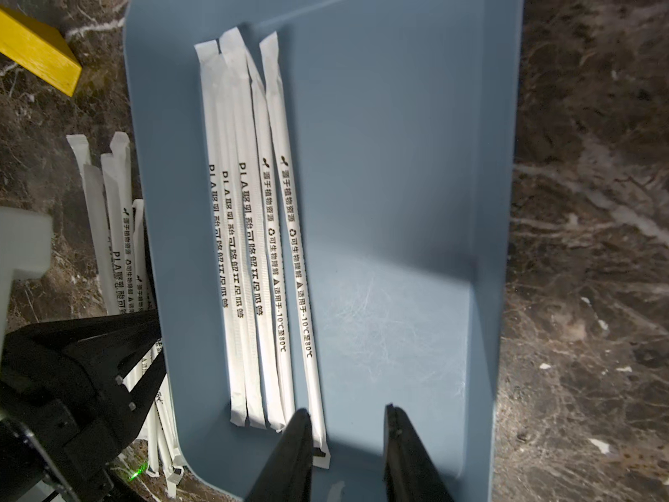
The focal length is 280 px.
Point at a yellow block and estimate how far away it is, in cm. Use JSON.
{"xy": [27, 40], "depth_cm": 21.3}
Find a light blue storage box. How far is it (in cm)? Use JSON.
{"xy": [400, 74], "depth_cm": 13.7}
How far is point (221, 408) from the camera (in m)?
0.206
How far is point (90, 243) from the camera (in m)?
0.263
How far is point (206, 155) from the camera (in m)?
0.187
